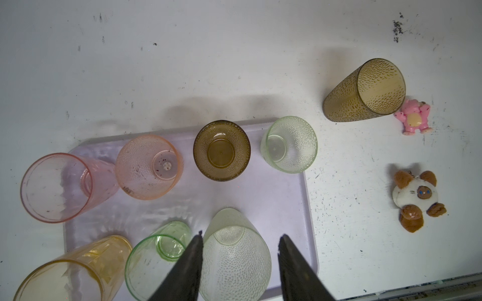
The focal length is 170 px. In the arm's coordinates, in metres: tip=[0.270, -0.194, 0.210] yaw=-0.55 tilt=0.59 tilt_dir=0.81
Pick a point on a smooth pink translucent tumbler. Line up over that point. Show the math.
Smooth pink translucent tumbler: pixel (67, 183)
Where the gripper would land: (221, 192)
Gap right in the image ~ -0.227 m
Gap up in the image ~ 0.019 m
Image right, in the arm's axes = (cos(yaw), sin(yaw)) = (cos(-0.55), sin(-0.55)) = (0.853, -0.523)
Image up, in the arm's axes = (-sin(yaw), cos(yaw)) = (0.523, 0.853)
Move = gap right * image right + gap up * image up = -0.227 * (0.853, -0.523) + 0.019 * (0.523, 0.853) = (-0.184, 0.135) m
Target = tip + move = (0.270, -0.194) + (-0.184, 0.135) = (0.086, -0.059) m
Distance to move = sqrt((-0.184)**2 + 0.135**2) = 0.228 m
Already lined up (within 0.02 m)? 0.228 >= 0.02, so no
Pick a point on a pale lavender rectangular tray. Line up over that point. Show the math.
Pale lavender rectangular tray: pixel (266, 193)
Where the gripper would land: (221, 192)
Gap right in the image ~ 0.078 m
Gap up in the image ~ -0.004 m
Image right, in the arm's axes = (cos(yaw), sin(yaw)) = (cos(-0.55), sin(-0.55)) = (0.853, -0.523)
Image up, in the arm's axes = (-sin(yaw), cos(yaw)) = (0.523, 0.853)
Move = gap right * image right + gap up * image up = 0.078 * (0.853, -0.523) + (-0.004) * (0.523, 0.853) = (0.064, -0.044) m
Target = tip + move = (0.270, -0.194) + (0.064, -0.044) = (0.334, -0.238) m
Distance to move = sqrt(0.064**2 + (-0.044)**2) = 0.078 m
Already lined up (within 0.02 m)? 0.078 >= 0.02, so no
